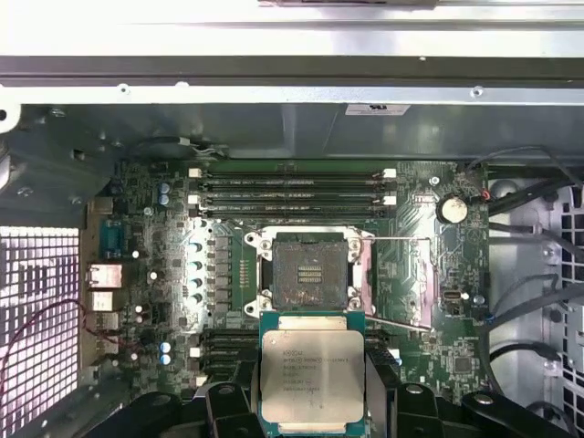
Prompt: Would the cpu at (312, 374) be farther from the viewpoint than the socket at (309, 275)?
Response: nope

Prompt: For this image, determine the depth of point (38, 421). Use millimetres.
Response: roughly 209 mm

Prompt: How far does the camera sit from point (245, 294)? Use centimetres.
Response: roughly 28.6 cm

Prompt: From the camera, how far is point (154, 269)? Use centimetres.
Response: roughly 28.7 cm

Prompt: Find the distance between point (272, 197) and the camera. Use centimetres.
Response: roughly 28.6 cm

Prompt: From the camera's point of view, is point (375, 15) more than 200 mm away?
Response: yep

